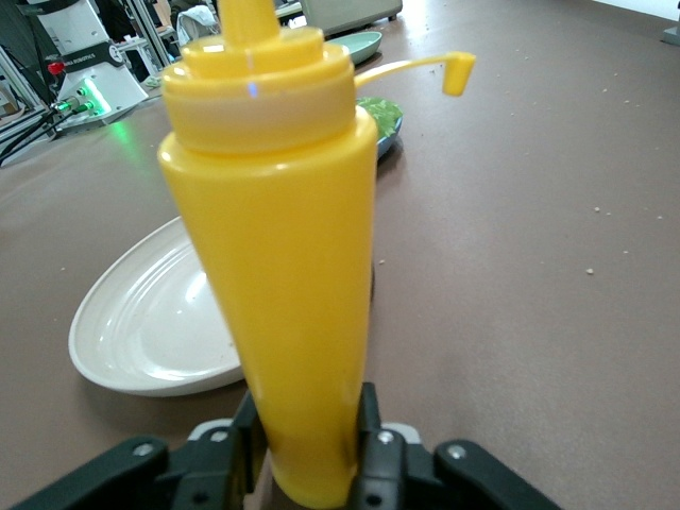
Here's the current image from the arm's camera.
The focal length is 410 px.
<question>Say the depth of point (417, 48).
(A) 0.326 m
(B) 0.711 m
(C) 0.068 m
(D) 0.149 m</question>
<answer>(B) 0.711 m</answer>
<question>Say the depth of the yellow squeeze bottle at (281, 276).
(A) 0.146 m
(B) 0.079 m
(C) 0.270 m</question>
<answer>(B) 0.079 m</answer>
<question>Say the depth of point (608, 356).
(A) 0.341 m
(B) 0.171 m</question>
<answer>(B) 0.171 m</answer>
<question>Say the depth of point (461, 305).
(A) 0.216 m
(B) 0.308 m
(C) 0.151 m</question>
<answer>(A) 0.216 m</answer>
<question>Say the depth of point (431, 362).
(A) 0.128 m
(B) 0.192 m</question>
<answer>(B) 0.192 m</answer>
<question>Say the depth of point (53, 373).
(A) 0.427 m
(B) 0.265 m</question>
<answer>(B) 0.265 m</answer>
